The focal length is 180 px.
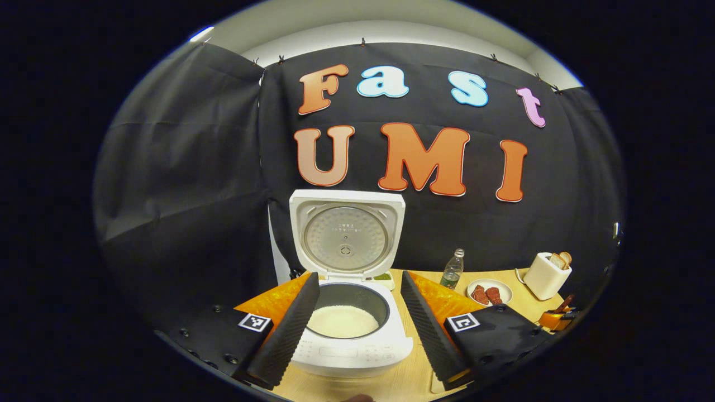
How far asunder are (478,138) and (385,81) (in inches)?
18.94

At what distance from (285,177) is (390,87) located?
29.36 inches

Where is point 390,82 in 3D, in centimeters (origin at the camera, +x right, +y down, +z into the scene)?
(13.8, -59.8, 59.8)

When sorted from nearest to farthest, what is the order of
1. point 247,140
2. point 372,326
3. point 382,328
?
point 382,328 → point 372,326 → point 247,140

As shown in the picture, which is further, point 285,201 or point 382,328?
point 285,201

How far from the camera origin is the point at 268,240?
3.201 feet

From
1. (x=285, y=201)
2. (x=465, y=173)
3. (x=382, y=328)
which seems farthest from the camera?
(x=285, y=201)

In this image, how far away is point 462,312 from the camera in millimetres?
71

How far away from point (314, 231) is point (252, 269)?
2.473ft

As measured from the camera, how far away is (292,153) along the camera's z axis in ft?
2.868

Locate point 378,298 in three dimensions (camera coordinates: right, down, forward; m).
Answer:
(0.047, 0.255, 0.367)

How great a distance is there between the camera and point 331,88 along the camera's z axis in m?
0.693

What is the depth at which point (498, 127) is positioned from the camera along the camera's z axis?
1.622ft

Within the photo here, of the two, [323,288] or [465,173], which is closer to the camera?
[323,288]

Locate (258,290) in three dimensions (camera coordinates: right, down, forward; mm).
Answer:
(-608, 596, 849)

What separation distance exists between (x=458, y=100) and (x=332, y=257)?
2.560 feet

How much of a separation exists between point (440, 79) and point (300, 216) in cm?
80.2

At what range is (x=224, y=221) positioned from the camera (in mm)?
635

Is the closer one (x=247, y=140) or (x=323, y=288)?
(x=323, y=288)

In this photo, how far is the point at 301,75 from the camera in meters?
0.727

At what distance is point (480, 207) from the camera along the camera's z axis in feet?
1.944

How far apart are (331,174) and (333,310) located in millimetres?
629

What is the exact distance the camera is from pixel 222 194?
2.055ft
